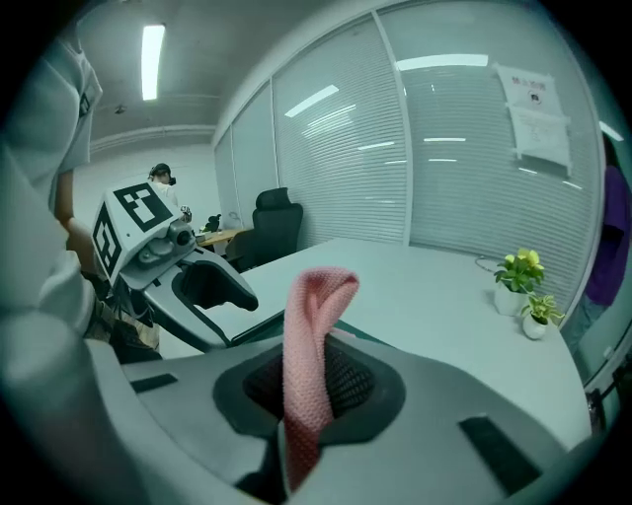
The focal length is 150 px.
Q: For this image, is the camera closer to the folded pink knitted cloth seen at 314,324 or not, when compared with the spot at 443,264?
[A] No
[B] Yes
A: B
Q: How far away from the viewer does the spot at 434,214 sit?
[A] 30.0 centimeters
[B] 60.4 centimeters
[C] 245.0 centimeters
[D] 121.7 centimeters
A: B
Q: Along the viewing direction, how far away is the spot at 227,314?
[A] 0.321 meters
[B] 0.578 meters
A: A
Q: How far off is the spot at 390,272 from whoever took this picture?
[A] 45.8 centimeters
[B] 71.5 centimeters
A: A
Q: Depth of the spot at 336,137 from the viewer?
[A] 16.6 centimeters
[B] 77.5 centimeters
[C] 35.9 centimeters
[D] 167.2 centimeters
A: B
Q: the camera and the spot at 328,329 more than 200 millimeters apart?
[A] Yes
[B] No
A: B
